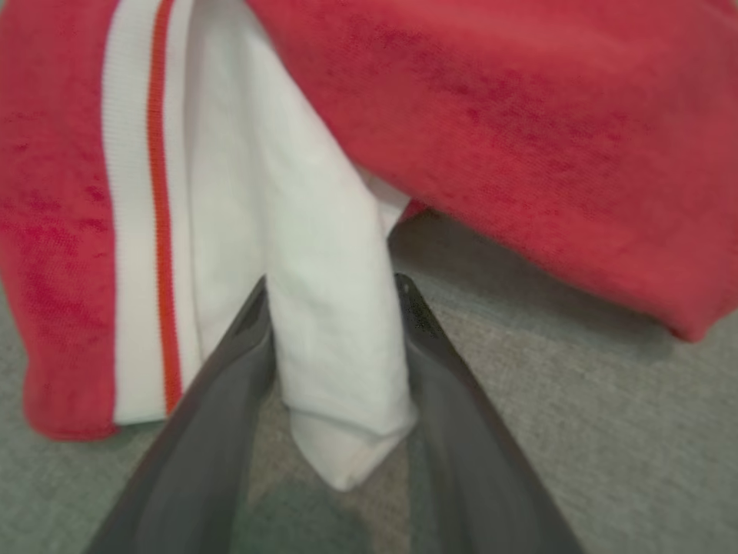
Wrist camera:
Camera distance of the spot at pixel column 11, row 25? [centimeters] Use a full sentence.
Measured from the camera, the spot at pixel column 11, row 25 is 6.8 cm away.
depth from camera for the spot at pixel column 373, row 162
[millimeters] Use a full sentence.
Relative to the camera, the spot at pixel column 373, row 162 sits at a depth of 75 mm.
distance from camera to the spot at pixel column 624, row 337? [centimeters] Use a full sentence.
From the lens, the spot at pixel column 624, row 337 is about 10.3 cm away.
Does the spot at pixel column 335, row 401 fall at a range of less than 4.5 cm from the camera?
No.
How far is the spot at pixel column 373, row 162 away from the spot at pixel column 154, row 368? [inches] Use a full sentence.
Measured point to point, the spot at pixel column 373, row 162 and the spot at pixel column 154, row 368 are 2.6 in apart.
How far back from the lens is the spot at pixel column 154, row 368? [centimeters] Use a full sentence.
In this image, the depth of the spot at pixel column 154, row 368 is roughly 7.9 cm.
